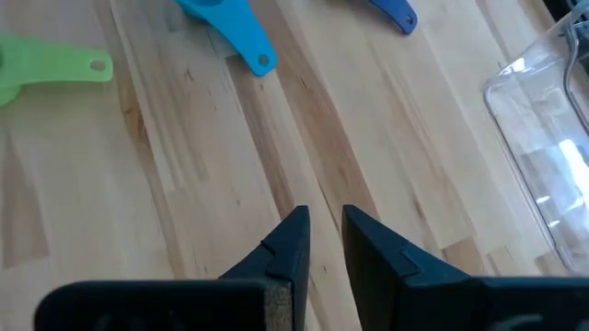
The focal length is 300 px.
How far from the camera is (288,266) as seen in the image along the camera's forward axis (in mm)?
63

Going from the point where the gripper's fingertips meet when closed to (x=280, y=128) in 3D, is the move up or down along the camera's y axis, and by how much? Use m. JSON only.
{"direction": "up", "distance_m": 0.055}

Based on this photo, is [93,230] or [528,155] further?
[528,155]

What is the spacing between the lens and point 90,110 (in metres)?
0.265

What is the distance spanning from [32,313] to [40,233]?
0.058 metres

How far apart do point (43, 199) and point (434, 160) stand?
1.169 ft

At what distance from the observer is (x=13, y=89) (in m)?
0.249

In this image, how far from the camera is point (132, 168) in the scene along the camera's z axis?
0.850ft

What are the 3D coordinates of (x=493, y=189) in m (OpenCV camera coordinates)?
(0.202, 0.024, 0.307)

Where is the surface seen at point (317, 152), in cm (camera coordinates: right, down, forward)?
(1.9, -1.4, 28.8)

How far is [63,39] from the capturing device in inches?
10.93

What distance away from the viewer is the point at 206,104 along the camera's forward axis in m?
0.283

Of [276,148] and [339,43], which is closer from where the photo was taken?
[276,148]

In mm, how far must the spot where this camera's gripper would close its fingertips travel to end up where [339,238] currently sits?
172

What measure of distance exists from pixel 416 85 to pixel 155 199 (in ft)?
0.932

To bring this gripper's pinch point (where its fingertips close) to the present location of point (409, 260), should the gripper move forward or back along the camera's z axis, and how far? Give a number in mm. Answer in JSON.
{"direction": "back", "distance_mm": 43}

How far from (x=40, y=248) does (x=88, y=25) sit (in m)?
0.207

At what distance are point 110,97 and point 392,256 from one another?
29.2cm

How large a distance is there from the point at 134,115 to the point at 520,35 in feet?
1.456

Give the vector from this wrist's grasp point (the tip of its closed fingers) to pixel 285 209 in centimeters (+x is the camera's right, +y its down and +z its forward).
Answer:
(-2.2, 2.0, 16.2)

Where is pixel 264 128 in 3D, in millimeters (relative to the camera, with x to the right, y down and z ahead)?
(-32, -36, 286)

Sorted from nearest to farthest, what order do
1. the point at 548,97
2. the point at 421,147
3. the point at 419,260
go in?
the point at 419,260, the point at 421,147, the point at 548,97

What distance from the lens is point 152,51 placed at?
28.7 cm

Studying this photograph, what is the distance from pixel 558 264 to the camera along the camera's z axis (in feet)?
0.979

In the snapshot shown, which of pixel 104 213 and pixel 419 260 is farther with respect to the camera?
pixel 104 213

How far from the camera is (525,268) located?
29.3 cm

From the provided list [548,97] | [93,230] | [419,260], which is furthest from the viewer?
[548,97]
